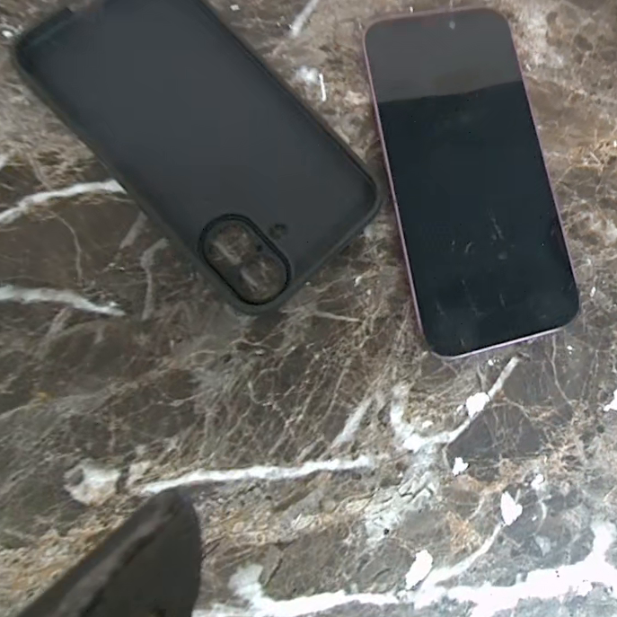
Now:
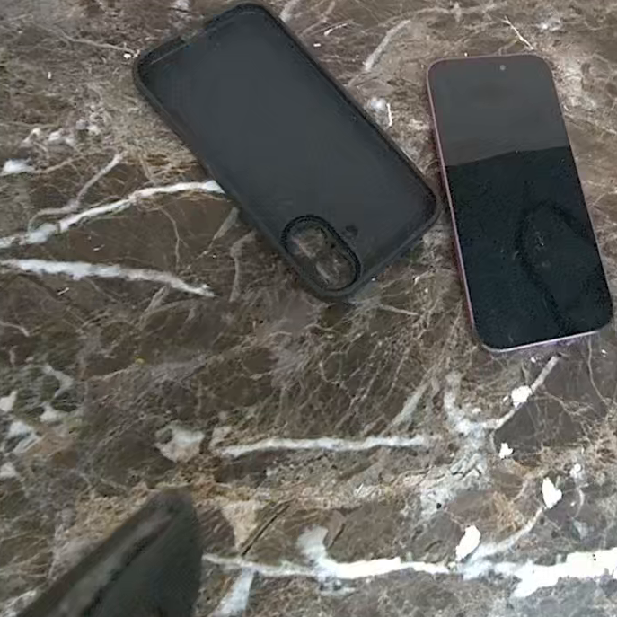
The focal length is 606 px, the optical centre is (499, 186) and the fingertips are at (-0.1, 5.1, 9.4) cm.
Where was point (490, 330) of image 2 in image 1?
[440, 332]
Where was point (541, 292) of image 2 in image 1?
[497, 287]
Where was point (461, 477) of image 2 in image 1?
[410, 498]
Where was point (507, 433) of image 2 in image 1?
[462, 446]
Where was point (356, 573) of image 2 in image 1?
[296, 610]
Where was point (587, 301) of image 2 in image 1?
[551, 293]
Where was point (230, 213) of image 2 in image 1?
[138, 216]
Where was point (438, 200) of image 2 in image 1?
[380, 186]
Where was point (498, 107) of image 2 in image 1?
[448, 71]
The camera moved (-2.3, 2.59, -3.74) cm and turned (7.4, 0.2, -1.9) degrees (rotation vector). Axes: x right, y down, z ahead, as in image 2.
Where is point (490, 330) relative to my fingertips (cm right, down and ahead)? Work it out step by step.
In image 1: (440, 332)
Lens distortion: small
Without the rotation = (440, 332) rotated by (-7.4, -0.2, 1.9) degrees = (429, 416)
Disparity in y = 416 - 330 = 86 px
Pixels from centre = 416 - 186 = 230 px
Depth = (focal length * move down - pixels from centre * move ahead) / disparity = (606 * 2.59 - 230 * (-3.74)) / 86 = (1569.54 - (-860.2)) / 86 = 2429.74 / 86 = 28.3 cm
Right of the camera ≈ -0.4 cm
Down from the camera ≈ 6.3 cm
From the fingertips = (right, down, depth) - fingertips = (-0.4, 6.3, 28.3) - (-0.1, 5.1, 9.4) = (-0.3, 1.2, 18.9) cm
Between the fingers? no
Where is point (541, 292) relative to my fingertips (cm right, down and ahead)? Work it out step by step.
In image 1: (497, 287)
Lens distortion: small
Without the rotation = (497, 287) rotated by (-7.4, -0.2, 1.9) degrees = (490, 370)
Disparity in y = 370 - 292 = 78 px
Pixels from centre = 370 - 186 = 184 px
Depth = (focal length * move down - pixels from centre * move ahead) / disparity = (606 * 2.59 - 184 * (-3.74)) / 78 = (1569.54 - (-688.16)) / 78 = 2257.7 / 78 = 28.9 cm
Right of the camera ≈ 2.0 cm
Down from the camera ≈ 4.7 cm
From the fingertips = (right, down, depth) - fingertips = (2.0, 4.7, 28.9) - (-0.1, 5.1, 9.4) = (2.1, -0.4, 19.5) cm
Between the fingers? no
